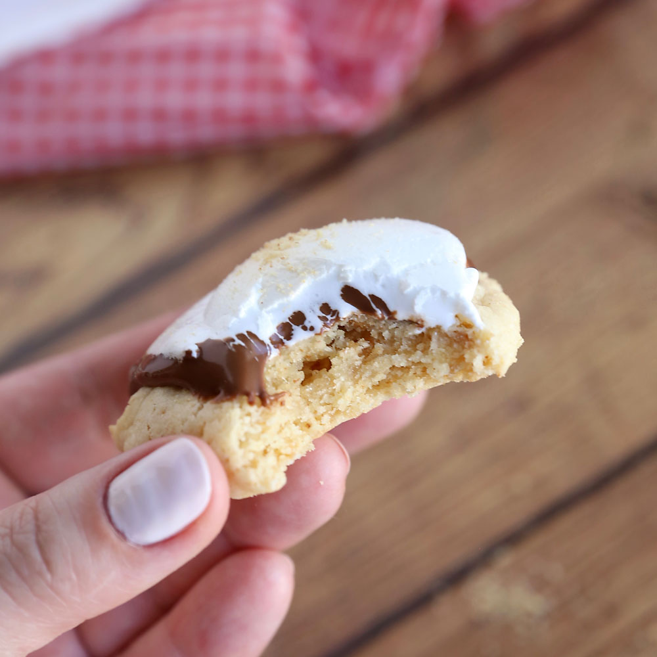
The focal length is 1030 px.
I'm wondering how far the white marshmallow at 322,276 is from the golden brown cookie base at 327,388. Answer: Looks like 0.6 inches.
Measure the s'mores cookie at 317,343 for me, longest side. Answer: Probably 2.0 inches.
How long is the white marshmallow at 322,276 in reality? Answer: I'd say 1.6 inches.
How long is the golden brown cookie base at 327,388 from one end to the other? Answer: Best guess, 2.1 inches.
